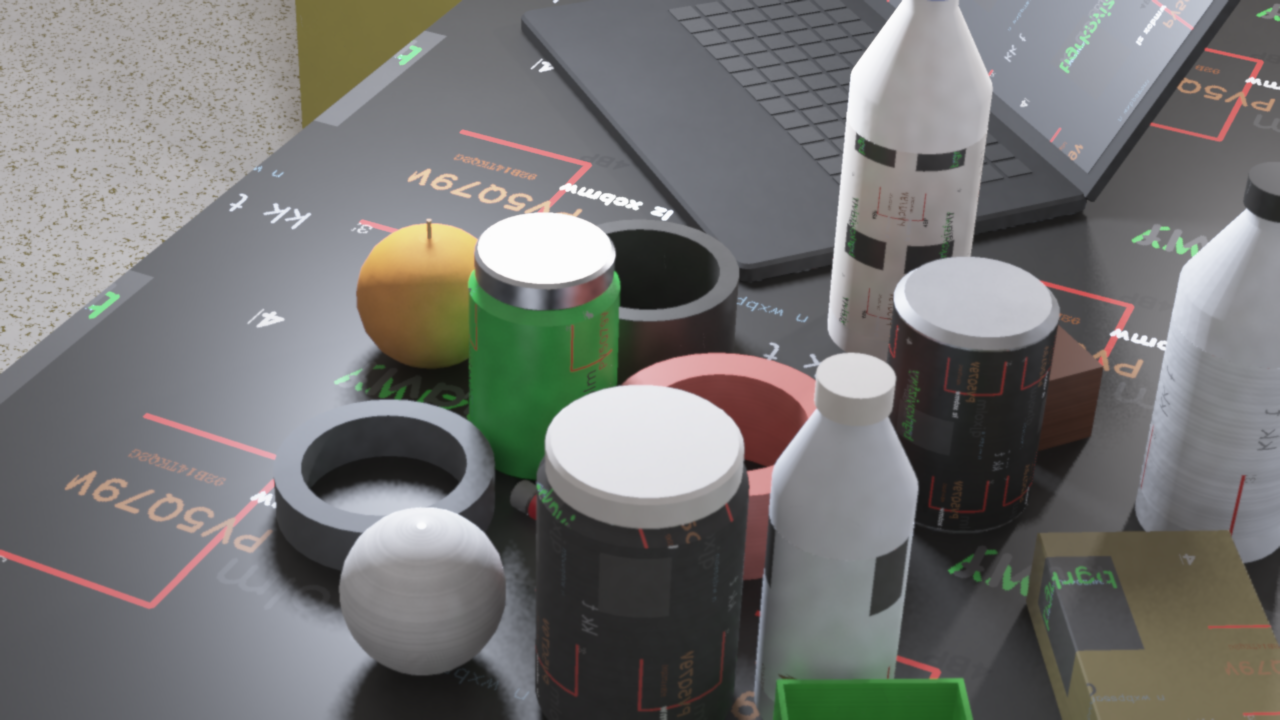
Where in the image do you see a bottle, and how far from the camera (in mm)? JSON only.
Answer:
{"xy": [837, 537], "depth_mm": 886}

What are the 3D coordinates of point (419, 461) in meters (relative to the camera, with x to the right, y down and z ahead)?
(-0.105, 0.048, 1.099)

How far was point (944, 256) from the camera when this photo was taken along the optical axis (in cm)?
114.5

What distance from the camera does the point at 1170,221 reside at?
1.31 meters

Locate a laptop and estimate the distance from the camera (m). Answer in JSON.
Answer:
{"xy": [781, 93], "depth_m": 1.393}

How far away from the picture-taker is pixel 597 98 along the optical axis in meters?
1.38

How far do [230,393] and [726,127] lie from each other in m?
0.37

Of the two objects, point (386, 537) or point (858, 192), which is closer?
point (386, 537)

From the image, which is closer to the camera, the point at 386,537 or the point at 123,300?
the point at 386,537

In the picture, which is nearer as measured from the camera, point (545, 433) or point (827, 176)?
point (545, 433)

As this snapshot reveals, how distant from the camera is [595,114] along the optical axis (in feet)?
4.53

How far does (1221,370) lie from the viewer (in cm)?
100.1

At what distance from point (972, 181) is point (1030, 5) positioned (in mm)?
291

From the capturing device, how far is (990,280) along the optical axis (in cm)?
104.3

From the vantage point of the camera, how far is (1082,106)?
4.351 feet

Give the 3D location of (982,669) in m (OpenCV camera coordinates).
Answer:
(0.147, 0.133, 0.991)

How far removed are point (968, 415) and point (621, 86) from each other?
44.4cm

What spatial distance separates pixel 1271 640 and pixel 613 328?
32.1 cm

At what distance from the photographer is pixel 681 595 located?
0.89 m
